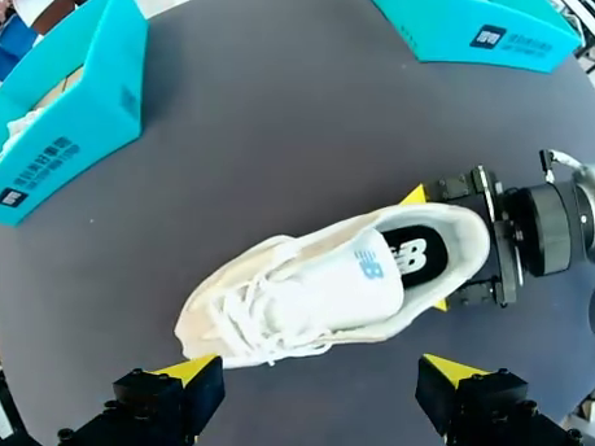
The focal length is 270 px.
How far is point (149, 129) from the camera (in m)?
0.29
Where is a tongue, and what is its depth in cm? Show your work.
Pixel: (351, 288)
Opposite edges: (270, 327), (395, 265)
Size in pixels = √((395 − 270)² + (327 − 265)²) = 140 px
Physical size ≈ 10.2 cm
Depth = focal length × physical size ÷ size in pixels = 270 × 10.2 ÷ 140 = 19.7 cm
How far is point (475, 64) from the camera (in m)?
0.32
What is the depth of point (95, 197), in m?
0.28
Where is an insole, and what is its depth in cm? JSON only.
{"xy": [418, 245], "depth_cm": 25.0}
